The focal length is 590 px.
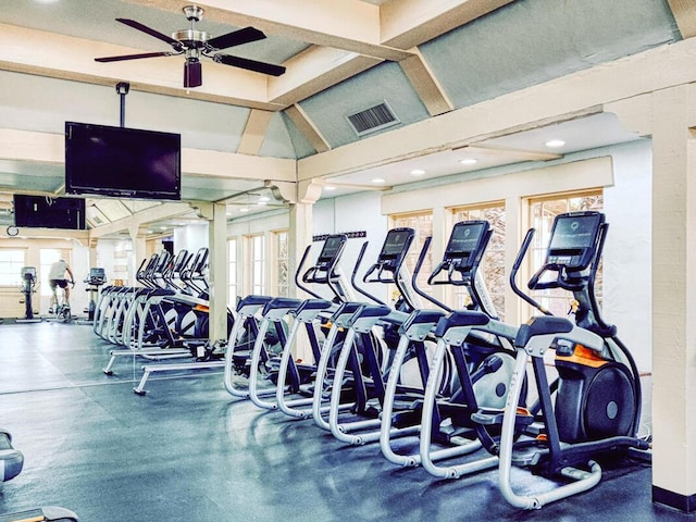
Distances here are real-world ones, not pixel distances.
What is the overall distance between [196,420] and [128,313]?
2957 mm

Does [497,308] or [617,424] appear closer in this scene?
[617,424]

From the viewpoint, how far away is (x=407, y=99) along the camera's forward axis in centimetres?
500

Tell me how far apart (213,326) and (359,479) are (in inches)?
186

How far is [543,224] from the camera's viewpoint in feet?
22.9

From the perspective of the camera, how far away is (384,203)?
8875 mm

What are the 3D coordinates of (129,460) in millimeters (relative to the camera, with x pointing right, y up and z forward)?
(-1425, -1305, 3879)

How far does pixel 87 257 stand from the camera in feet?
21.3

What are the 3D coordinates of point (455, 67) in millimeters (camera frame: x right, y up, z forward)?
(791, 1425, 4379)

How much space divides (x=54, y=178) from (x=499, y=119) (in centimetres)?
458

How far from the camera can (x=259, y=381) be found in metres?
6.59

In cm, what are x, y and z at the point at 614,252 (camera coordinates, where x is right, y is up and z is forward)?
(270, 8, 600)

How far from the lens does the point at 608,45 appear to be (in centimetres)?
343

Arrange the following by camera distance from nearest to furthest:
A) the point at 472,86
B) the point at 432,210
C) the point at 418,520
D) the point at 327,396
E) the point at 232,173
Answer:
1. the point at 418,520
2. the point at 472,86
3. the point at 327,396
4. the point at 232,173
5. the point at 432,210

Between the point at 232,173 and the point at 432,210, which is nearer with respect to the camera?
the point at 232,173

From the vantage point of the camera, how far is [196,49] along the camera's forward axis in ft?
12.7

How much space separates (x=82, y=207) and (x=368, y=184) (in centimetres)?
391

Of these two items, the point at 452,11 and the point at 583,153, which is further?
the point at 583,153

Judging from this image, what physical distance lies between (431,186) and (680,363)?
17.4 feet

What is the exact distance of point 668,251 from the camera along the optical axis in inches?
124

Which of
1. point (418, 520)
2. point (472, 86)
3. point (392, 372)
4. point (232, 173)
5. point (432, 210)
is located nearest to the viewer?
point (418, 520)

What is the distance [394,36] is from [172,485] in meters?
3.28

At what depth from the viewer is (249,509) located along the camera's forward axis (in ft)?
10.0
